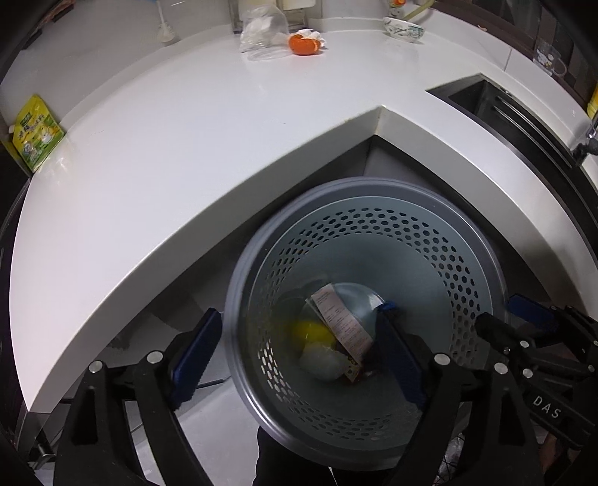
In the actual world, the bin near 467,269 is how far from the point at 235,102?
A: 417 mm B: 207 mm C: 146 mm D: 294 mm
D
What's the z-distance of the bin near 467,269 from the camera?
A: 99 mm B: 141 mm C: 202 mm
C
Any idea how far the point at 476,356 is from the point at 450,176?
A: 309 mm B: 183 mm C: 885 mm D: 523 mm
B
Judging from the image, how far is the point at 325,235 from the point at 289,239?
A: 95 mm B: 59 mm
B
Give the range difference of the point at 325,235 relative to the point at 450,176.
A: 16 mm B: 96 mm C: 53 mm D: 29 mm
B
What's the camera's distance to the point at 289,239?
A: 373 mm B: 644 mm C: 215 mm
C
